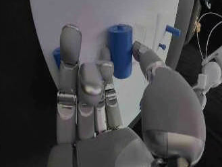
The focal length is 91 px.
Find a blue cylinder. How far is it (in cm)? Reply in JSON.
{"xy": [120, 49], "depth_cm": 11.2}
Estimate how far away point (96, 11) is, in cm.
9.7
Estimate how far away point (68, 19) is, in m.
0.08
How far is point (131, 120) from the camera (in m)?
0.36
